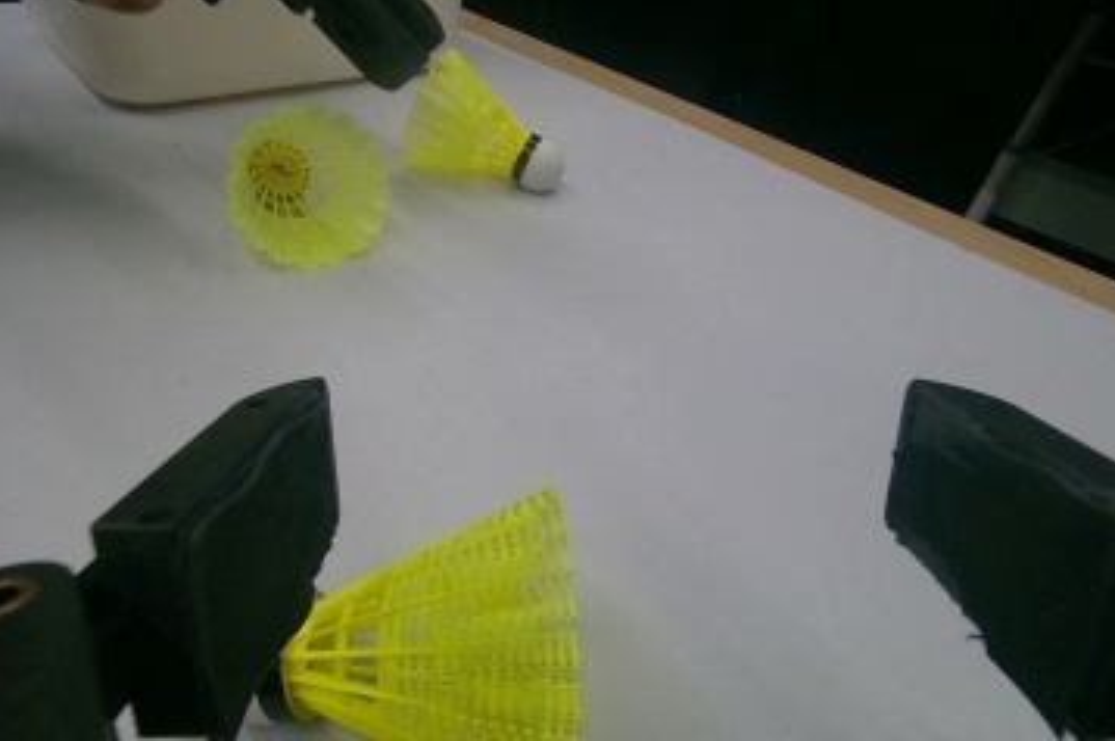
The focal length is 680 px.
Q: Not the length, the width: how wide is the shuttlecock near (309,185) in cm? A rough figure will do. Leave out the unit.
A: 6
